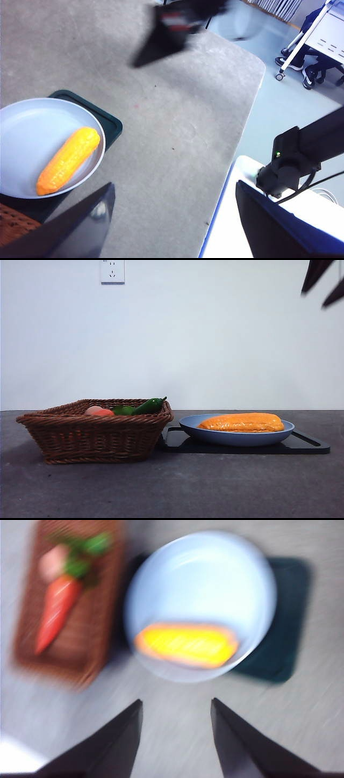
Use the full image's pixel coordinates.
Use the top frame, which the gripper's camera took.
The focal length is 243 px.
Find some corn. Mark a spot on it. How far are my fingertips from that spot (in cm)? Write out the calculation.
Where the fingertips would meet: at (177, 188), depth ≈ 12.3 cm
Corn: at (68, 160), depth ≈ 39.8 cm
Ahead = object depth − fingertip depth = 39.8 − 12.3 = 27.5 cm
Right of the fingertips ≈ -17.6 cm
Down from the fingertips ≈ 2.1 cm
Straight-line distance = √(ahead² + right² + down²) = √(27.5² + (-17.6)² + 2.1²) = 32.7 cm
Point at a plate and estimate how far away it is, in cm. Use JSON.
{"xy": [33, 129], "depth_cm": 45.6}
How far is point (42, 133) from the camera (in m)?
0.456
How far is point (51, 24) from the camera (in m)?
0.648
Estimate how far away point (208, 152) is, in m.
0.552
